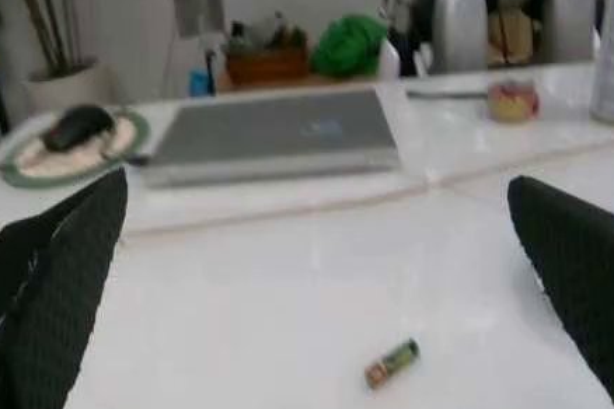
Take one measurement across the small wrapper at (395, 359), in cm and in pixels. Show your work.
Physical size ≈ 4.6 cm
Edges: (366, 382), (416, 343)
Size in the image = √((416 − 366)² + (382 − 343)²) = 63 px
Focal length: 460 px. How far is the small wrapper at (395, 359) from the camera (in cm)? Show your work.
Depth = focal length × physical size ÷ size in the image = 460 × 4.6 ÷ 63 = 33.6 cm
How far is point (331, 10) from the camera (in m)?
2.282
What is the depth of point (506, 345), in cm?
32.4
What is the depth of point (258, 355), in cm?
34.5
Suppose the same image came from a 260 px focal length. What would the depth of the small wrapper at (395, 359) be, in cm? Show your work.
Depth = focal length × physical size ÷ size in the image = 260 × 4.6 ÷ 63 = 19.0 cm
